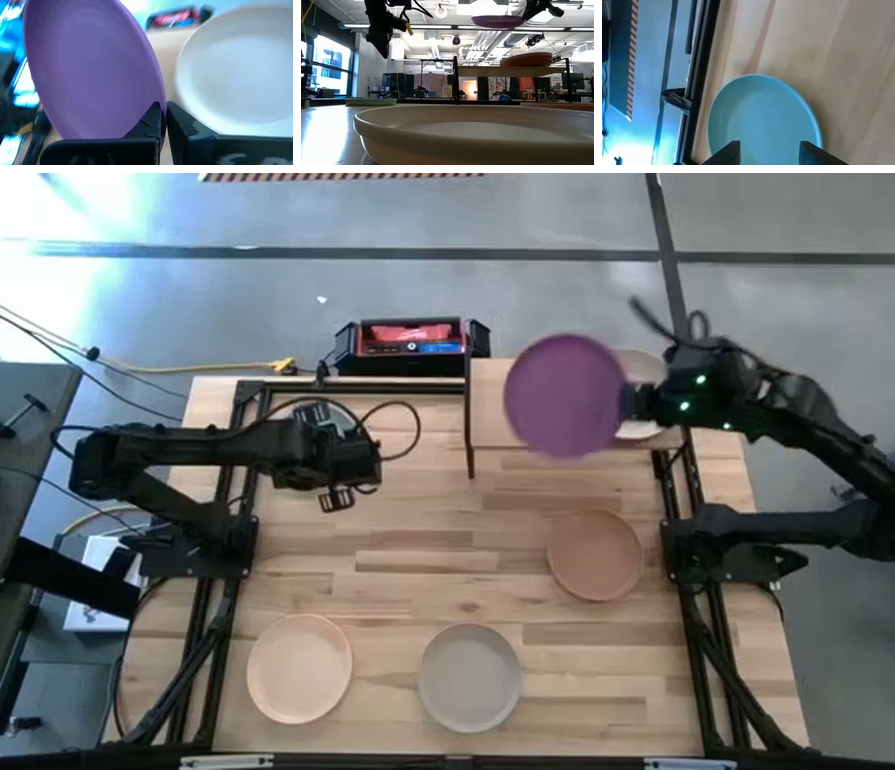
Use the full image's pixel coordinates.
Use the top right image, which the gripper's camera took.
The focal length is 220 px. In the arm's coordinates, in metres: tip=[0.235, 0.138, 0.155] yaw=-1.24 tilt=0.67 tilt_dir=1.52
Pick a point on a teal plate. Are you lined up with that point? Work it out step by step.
Teal plate: pixel (761, 138)
Where the gripper would land if it went straight down: (850, 116)
Gap right in the image ≈ -0.120 m
Gap up in the image ≈ -0.040 m
Image right, in the arm's axes = (cos(yaw), sin(yaw)) = (cos(-1.24), sin(-1.24)) = (0.325, -0.946)
Image up, in the arm's axes = (-sin(yaw), cos(yaw)) = (0.946, 0.325)
Move = gap right · image right + gap up · image up = -0.120 · (0.325, -0.946) + (-0.040) · (0.946, 0.325) = (-0.077, 0.101) m
Goal = tip + move = (0.235, 0.138) + (-0.077, 0.101) = (0.158, 0.239) m
Distance to move = √((-0.077)² + 0.101²) = 0.127 m
Lined up (within 0.02 m)? 0.127 ≥ 0.02, so no
